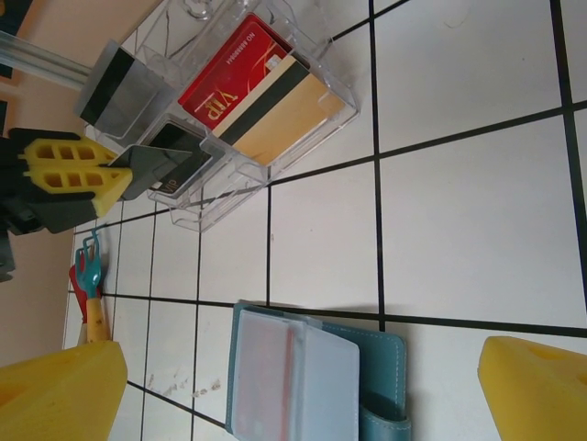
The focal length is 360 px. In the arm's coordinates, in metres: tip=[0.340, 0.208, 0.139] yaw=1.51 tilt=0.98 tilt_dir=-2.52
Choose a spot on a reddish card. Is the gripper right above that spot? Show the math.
Reddish card: pixel (253, 50)
Where the gripper would land: (470, 332)
Offset right in the image ≈ -0.087 m
Offset up in the image ≈ 0.175 m
Image right, in the arm's axes = (cos(yaw), sin(yaw)) = (cos(1.51), sin(1.51)) = (0.061, 0.998)
Image up, in the arm's axes = (-sin(yaw), cos(yaw)) = (-0.998, 0.061)
Move = offset right · image right + offset up · image up = -0.087 · (0.061, 0.998) + 0.175 · (-0.998, 0.061) = (-0.180, -0.076) m
Target = tip + move = (0.340, 0.208) + (-0.180, -0.076) = (0.160, 0.132) m
Length of the move = √((-0.180)² + (-0.076)²) = 0.195 m
Lined up (within 0.02 m)? 0.195 ≥ 0.02, so no
